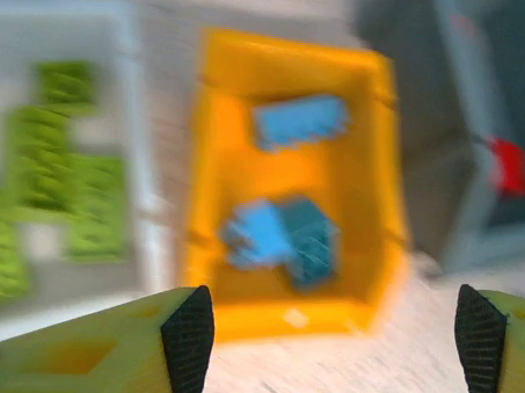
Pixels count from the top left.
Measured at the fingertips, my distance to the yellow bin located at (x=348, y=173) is 9.1in.
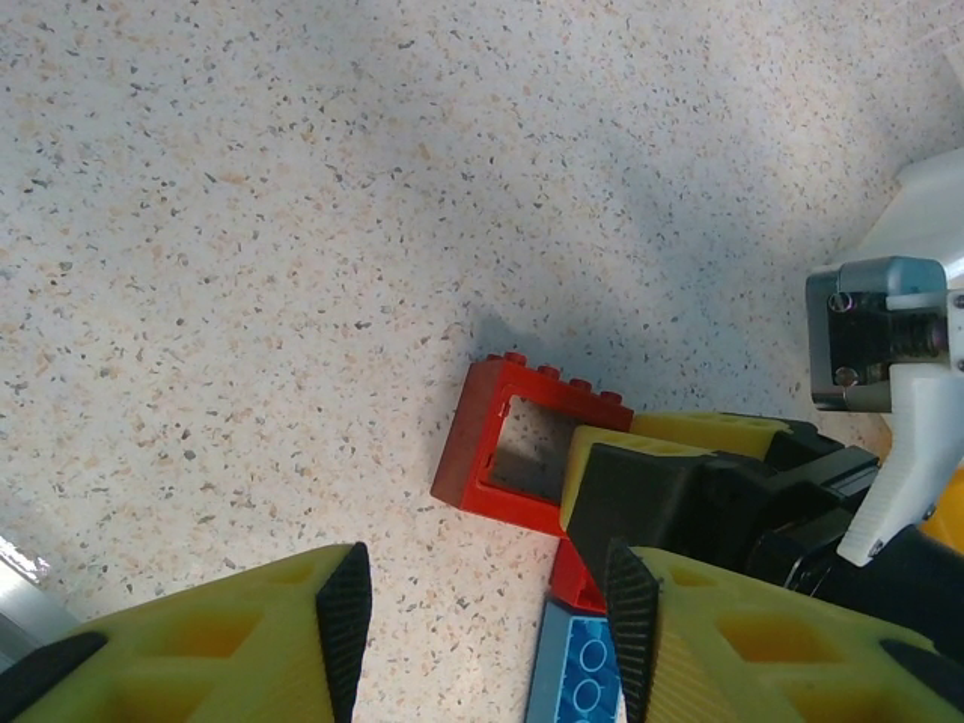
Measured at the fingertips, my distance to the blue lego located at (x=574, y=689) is 7.0in.
